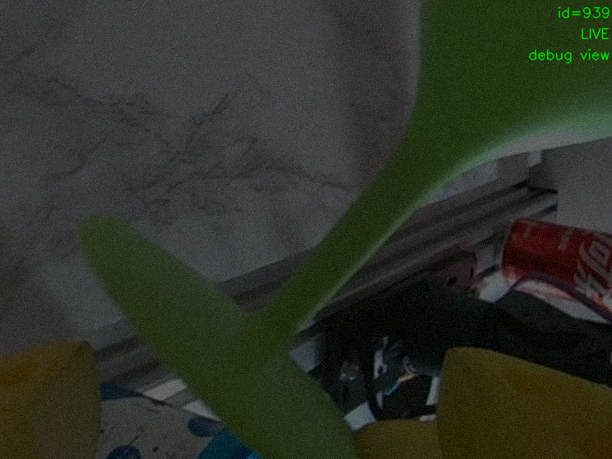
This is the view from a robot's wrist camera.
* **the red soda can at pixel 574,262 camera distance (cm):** 59.7
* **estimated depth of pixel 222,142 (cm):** 34.1
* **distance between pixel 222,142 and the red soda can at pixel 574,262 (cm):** 38.0
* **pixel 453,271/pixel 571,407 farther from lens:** pixel 453,271
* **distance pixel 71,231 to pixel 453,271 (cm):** 35.0
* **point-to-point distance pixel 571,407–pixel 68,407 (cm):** 5.8
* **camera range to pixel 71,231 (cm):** 28.1
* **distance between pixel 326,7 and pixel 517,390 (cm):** 33.9
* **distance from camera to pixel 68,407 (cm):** 8.3
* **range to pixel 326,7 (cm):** 38.5
